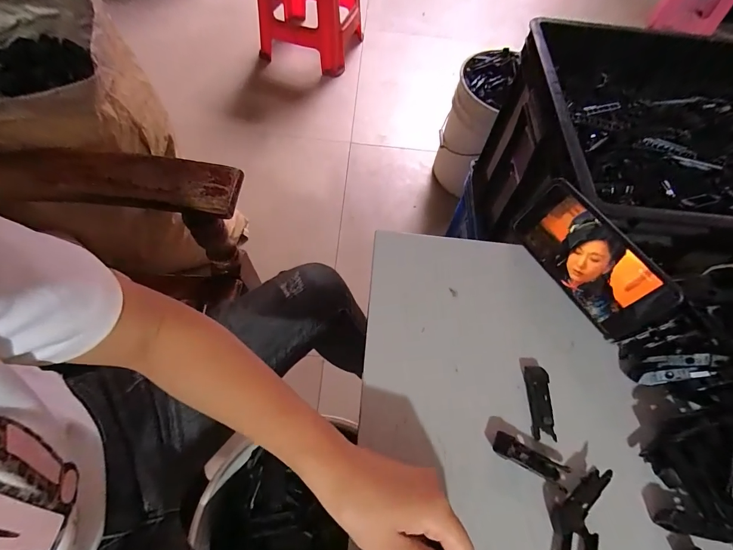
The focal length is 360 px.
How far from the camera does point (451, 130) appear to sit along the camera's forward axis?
3.483 ft

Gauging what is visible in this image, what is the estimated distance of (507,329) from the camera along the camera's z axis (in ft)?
1.251

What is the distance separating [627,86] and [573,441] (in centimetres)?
59.2

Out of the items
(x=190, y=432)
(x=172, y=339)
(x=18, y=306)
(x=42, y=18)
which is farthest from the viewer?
(x=42, y=18)

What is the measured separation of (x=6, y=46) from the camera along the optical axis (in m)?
0.615

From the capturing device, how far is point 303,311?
0.522 metres

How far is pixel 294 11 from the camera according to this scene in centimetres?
172.9

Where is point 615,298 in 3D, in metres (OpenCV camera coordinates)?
(0.256, 0.024, 0.366)

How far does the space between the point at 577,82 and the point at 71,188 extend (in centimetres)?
77.6

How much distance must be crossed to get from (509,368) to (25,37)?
955 mm

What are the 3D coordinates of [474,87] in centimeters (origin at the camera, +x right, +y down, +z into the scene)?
(28.5, -49.5, 94.3)

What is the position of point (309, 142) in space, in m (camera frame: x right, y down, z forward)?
(-0.216, -0.502, 1.347)

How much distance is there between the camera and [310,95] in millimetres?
1566

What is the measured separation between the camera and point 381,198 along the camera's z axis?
3.960 ft

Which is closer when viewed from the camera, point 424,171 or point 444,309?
point 444,309

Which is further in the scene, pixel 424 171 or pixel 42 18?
pixel 424 171

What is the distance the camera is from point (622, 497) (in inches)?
12.25

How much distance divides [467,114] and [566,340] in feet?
2.613

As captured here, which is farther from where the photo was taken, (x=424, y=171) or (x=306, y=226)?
(x=424, y=171)

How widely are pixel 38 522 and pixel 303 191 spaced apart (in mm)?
1086

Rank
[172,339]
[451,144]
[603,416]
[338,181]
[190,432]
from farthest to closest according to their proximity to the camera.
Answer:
[338,181] > [451,144] > [190,432] > [603,416] > [172,339]

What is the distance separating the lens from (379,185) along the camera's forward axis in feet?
4.013

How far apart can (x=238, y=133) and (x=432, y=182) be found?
762mm
